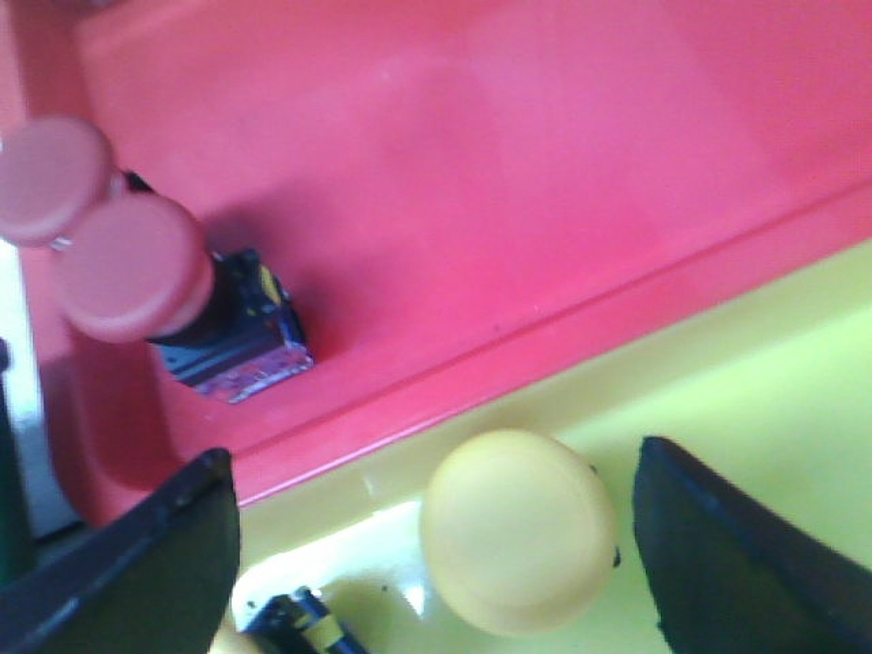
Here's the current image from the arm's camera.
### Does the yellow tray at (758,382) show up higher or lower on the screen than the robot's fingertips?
higher

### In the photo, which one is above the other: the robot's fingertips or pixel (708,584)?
the robot's fingertips

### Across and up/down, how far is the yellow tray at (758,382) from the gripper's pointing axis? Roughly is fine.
right: 9 centimetres / down: 2 centimetres

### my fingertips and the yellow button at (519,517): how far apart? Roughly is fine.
2 centimetres

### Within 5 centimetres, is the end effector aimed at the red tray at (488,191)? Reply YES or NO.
YES

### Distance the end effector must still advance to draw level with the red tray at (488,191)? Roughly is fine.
14 centimetres

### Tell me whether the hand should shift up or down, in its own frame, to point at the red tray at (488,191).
up

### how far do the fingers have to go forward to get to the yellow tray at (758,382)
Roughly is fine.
9 centimetres

